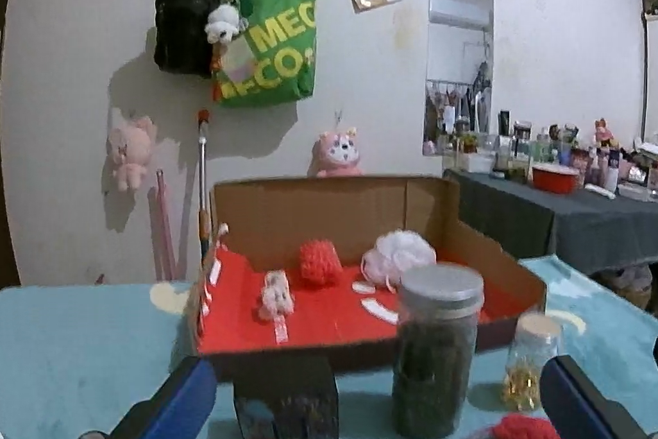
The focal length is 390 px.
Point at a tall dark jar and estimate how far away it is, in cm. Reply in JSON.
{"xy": [433, 356], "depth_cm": 24.5}
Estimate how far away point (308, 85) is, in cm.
114.5
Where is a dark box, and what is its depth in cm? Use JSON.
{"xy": [287, 407], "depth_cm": 22.9}
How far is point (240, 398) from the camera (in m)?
0.218
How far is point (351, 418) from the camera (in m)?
0.294
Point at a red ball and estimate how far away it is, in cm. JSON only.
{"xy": [319, 260], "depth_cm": 49.7}
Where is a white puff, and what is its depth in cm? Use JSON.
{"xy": [398, 253], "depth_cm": 51.8}
